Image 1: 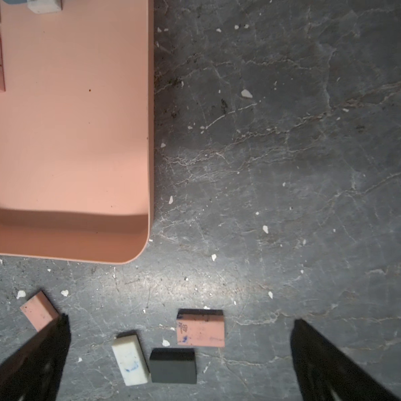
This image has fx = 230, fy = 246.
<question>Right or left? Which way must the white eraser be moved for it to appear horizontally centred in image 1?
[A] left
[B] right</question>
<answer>[B]</answer>
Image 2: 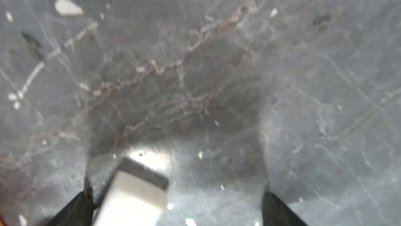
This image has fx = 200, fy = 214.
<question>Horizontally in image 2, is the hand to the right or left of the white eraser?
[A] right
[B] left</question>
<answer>[A]</answer>
